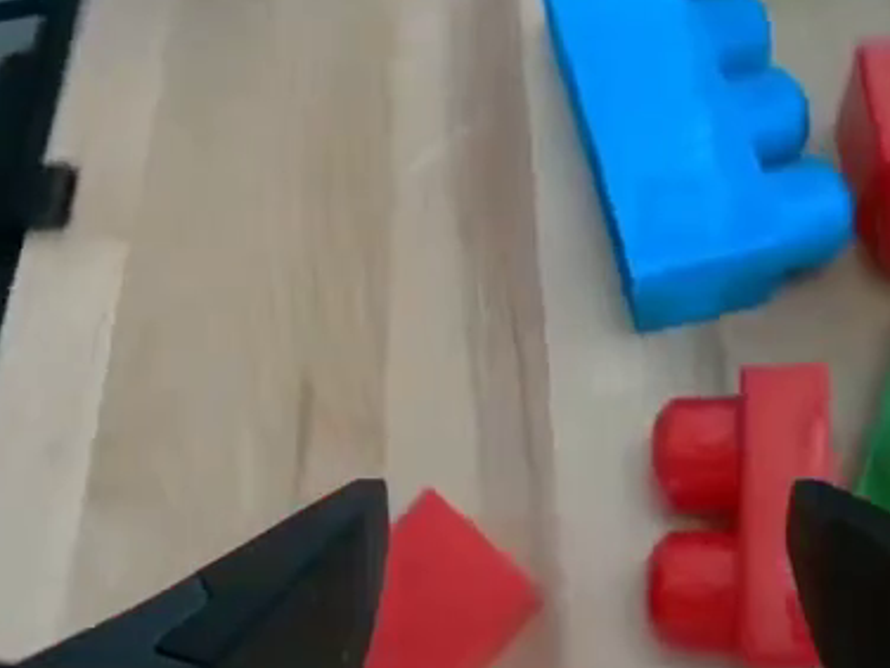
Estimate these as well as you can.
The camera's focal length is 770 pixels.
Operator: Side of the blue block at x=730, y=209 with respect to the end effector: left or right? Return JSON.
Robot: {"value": "right"}
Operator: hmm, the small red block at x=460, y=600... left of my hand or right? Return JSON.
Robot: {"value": "left"}
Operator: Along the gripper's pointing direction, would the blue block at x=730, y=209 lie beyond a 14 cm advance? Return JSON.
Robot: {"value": false}
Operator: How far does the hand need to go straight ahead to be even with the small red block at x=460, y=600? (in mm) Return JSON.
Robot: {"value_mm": 38}
